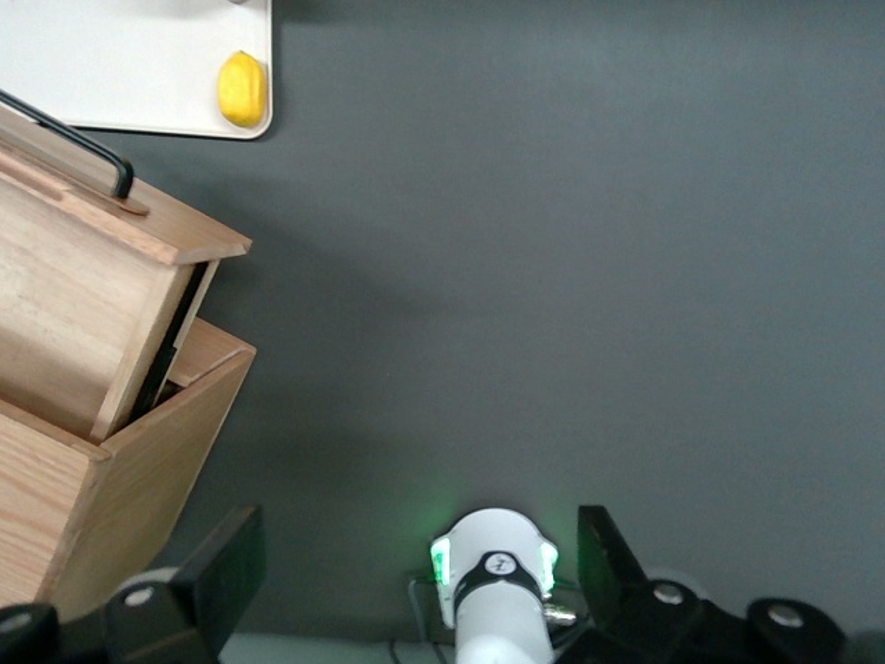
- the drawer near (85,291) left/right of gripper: left
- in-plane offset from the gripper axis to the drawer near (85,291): left: 29.7 centimetres; up: 5.1 centimetres
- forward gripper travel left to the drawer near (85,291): 29.5 centimetres
